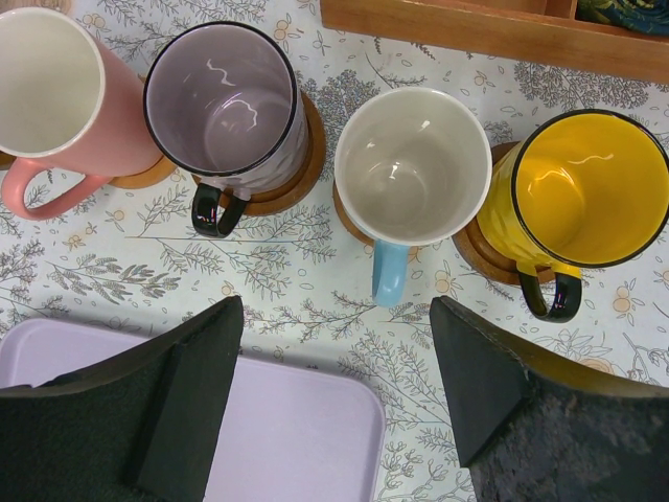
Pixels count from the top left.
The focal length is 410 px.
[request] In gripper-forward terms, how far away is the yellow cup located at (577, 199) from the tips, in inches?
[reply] The yellow cup located at (577, 199) is 5.7 in ahead.
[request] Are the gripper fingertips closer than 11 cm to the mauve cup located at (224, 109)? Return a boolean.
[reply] False
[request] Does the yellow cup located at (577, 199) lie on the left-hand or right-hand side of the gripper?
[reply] Right, judging by the image.
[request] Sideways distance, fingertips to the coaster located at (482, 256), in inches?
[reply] I'd say 4.3 in to the right.
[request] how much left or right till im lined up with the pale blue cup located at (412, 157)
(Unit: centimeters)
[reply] Something like 5.3 cm to the right.
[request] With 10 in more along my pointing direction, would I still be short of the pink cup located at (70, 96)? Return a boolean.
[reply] False
